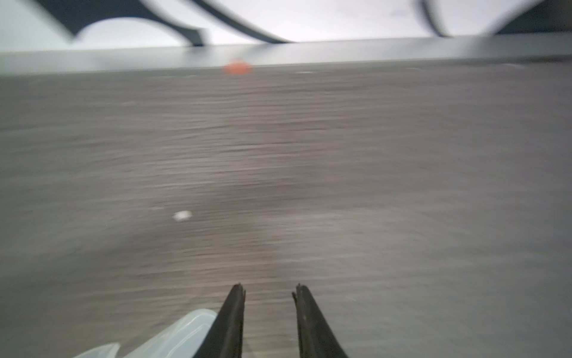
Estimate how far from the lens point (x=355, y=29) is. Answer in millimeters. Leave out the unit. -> 177
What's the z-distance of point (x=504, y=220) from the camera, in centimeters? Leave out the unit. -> 16.3
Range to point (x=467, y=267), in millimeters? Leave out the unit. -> 157
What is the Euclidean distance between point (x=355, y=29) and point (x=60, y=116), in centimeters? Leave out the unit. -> 26.5
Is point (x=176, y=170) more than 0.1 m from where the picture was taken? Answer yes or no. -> Yes.
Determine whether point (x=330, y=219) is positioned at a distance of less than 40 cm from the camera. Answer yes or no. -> Yes.
